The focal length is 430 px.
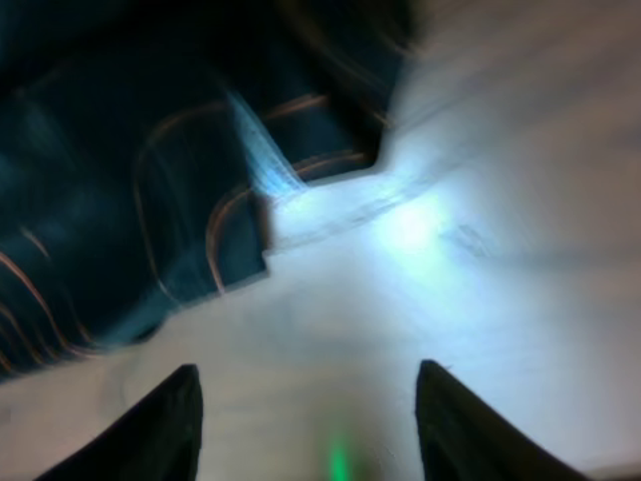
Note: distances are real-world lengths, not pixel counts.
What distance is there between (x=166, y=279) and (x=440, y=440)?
0.096m

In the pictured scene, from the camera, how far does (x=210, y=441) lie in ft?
0.681

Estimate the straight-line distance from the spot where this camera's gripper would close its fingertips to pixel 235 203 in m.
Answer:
0.055

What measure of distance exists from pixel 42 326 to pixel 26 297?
16mm

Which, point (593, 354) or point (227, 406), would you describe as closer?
point (593, 354)

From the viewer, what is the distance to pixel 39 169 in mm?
113

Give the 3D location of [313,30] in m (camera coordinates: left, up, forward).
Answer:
(0.002, 0.044, 0.091)

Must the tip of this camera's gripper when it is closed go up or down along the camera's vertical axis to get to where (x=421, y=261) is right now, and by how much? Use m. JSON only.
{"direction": "up", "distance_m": 0.028}

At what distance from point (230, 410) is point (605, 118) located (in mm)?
172

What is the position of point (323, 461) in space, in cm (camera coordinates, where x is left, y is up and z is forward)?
(-0.2, -11.1, 21.8)

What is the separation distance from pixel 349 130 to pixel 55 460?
0.792 feet

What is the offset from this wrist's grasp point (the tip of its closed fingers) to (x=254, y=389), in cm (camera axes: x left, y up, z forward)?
(2.4, -2.7, 8.3)

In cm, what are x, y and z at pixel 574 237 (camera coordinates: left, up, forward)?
(-7.2, 0.1, 12.5)

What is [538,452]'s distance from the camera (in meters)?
0.060

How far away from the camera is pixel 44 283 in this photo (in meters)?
0.141

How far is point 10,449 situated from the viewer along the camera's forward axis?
220mm

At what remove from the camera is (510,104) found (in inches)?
3.96

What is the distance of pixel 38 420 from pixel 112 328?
0.092m

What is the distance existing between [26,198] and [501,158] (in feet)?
0.424

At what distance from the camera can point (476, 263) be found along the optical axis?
0.432ft

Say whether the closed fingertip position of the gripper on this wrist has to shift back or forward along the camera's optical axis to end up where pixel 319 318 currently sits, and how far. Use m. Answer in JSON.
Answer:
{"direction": "forward", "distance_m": 0.054}

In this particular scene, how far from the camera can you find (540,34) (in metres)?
0.091

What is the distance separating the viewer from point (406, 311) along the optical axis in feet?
0.479

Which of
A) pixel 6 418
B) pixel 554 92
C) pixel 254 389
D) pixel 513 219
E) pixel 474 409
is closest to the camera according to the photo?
pixel 474 409

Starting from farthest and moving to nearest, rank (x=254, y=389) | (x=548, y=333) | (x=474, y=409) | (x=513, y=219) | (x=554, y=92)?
(x=254, y=389) → (x=548, y=333) → (x=513, y=219) → (x=554, y=92) → (x=474, y=409)

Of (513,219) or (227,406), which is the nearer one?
(513,219)
